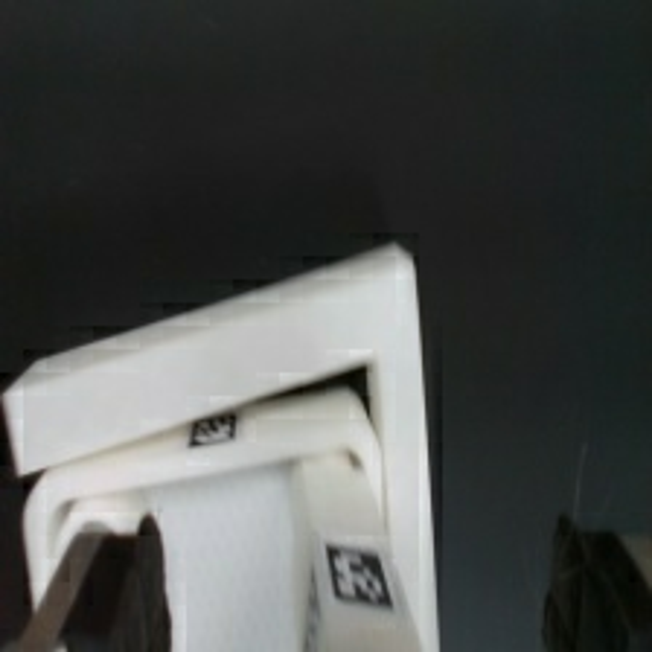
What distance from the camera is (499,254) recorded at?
0.24 meters

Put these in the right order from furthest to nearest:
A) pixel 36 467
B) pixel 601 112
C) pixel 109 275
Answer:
pixel 601 112 → pixel 109 275 → pixel 36 467

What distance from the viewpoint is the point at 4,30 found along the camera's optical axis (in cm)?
19.2

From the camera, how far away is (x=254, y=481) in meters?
0.23

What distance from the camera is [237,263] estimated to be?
218 millimetres

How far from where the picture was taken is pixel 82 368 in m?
0.19

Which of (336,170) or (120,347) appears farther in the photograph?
(336,170)

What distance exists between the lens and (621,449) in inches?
10.25

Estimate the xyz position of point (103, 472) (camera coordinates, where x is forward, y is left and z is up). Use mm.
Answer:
(190, 94, -35)

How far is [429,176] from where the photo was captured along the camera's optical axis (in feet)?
0.74

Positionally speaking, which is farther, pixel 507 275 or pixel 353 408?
pixel 507 275

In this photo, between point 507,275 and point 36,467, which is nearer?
point 36,467

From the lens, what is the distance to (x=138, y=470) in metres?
0.19

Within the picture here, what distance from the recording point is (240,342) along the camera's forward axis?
0.638 feet

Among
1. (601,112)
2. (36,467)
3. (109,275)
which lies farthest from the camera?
(601,112)

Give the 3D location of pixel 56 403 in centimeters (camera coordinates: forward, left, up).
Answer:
(18.5, 11.0, -1.9)

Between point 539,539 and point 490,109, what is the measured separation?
0.14 m

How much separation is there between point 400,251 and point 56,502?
0.521 ft

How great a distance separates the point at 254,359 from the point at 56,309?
93 mm

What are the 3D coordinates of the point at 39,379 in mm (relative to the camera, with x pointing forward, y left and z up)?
(187, 118, -13)

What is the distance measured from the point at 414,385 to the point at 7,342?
18.4cm

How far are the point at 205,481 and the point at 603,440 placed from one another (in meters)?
0.22

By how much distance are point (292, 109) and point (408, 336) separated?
0.08 m
